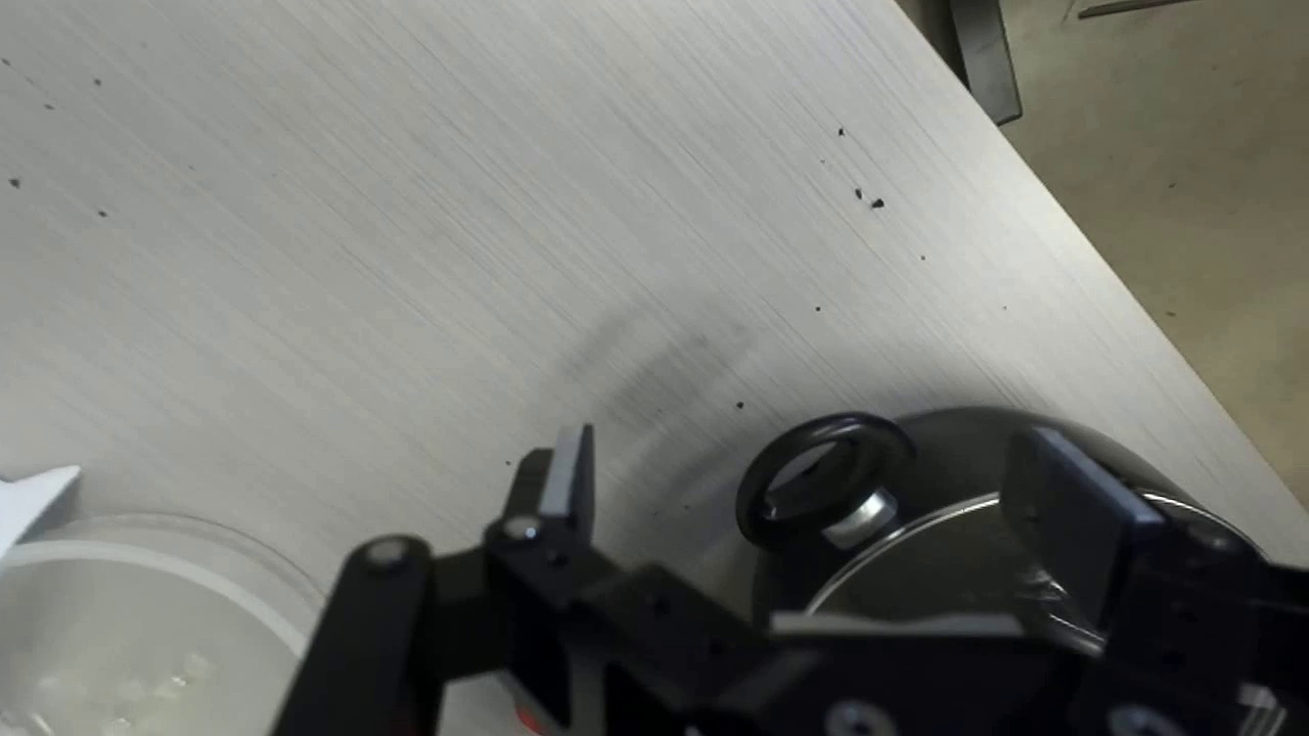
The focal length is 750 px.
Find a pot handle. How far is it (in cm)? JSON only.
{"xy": [788, 509], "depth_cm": 32.3}
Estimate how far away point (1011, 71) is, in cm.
118.3
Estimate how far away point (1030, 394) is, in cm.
41.7
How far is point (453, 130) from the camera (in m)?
0.36
